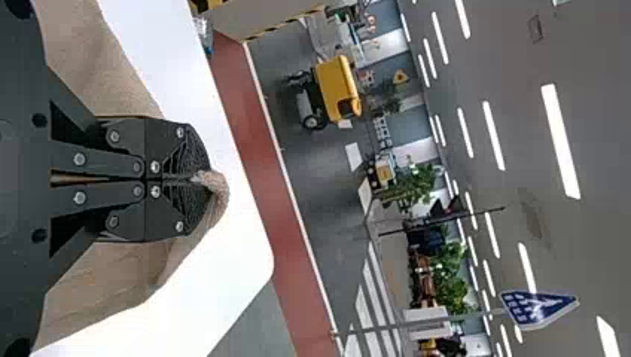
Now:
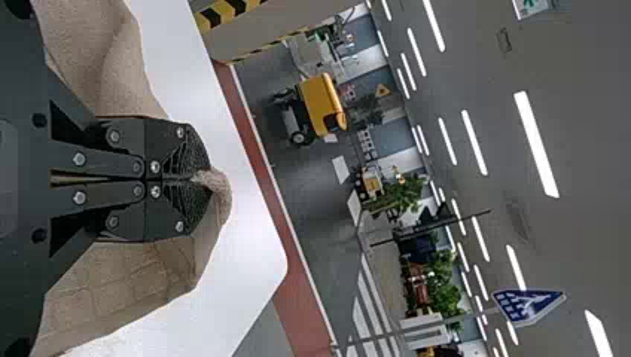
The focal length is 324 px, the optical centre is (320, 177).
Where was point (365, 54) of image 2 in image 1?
[386, 38]
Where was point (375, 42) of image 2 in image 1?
[398, 26]
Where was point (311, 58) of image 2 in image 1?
[330, 40]
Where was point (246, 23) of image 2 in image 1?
out of view
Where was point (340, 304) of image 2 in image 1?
[343, 291]
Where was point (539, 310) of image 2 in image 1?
[549, 314]
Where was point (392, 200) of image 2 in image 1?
[404, 190]
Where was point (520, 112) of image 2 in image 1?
[546, 106]
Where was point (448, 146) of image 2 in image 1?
[466, 138]
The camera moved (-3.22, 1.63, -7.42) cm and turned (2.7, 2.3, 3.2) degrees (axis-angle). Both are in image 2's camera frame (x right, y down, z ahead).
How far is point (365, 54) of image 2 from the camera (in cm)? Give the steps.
In image 1: (386, 38)
Lens distortion: small
With the camera's turn undone = (386, 38) rotated by (-2.7, -2.3, -3.2) degrees = (364, 54)
Parallax in x = 364 − 365 = -1 px, too small to triangulate
Depth by eye ≈ 1347.5 cm
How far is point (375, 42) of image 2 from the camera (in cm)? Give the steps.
In image 1: (398, 26)
Lens distortion: small
With the camera's turn undone = (398, 26) rotated by (-2.7, -2.3, -3.2) degrees = (375, 42)
Parallax in x = 375 − 375 = 0 px, too small to triangulate
Depth by eye ≈ 1340.2 cm
